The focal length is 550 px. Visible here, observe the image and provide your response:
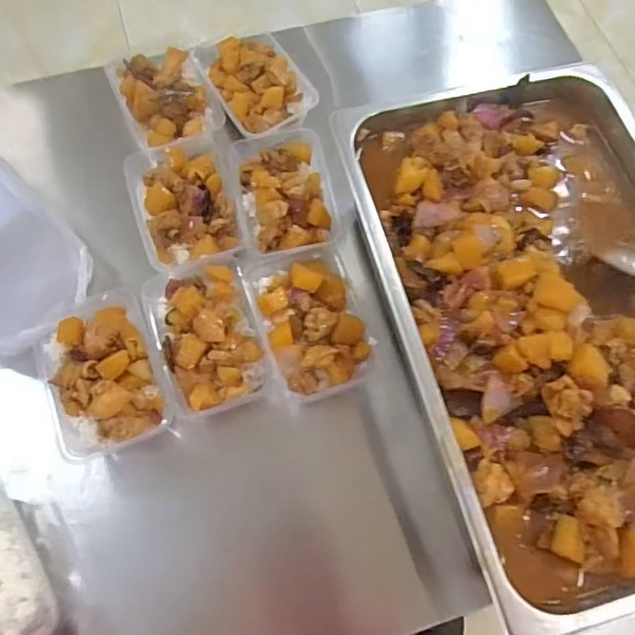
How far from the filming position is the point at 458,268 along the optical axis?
1.718 feet

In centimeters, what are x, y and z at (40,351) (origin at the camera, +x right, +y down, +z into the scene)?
(-29.2, 3.6, 57.8)

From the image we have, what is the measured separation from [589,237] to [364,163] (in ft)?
0.87

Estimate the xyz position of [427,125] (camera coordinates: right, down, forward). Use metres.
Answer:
(0.121, -0.213, 0.606)

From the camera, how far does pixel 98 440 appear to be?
56.4 cm

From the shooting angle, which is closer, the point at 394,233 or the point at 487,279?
the point at 487,279

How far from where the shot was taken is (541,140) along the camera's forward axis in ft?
2.03

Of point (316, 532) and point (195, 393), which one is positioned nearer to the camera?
point (195, 393)

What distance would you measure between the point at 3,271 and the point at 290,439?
0.39m

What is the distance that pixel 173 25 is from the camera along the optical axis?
185.1 centimetres

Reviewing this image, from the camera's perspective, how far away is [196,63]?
70.4 cm

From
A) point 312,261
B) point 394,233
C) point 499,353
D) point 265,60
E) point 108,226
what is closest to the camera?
point 499,353

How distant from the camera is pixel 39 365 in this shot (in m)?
0.58

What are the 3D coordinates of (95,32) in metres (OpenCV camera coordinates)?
(-0.635, -0.814, 1.569)

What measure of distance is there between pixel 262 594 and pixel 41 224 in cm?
52.5

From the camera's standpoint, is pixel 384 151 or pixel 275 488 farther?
pixel 275 488

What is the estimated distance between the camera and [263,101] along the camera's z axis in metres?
0.69

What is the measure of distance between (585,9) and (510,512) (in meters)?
2.04

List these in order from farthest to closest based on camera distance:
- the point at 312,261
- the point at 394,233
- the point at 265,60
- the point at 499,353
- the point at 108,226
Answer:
the point at 108,226, the point at 265,60, the point at 312,261, the point at 394,233, the point at 499,353

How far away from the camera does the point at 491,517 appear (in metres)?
0.48

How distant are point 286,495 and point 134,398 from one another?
275 millimetres

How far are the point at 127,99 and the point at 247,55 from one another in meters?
0.16

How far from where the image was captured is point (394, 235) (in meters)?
0.56
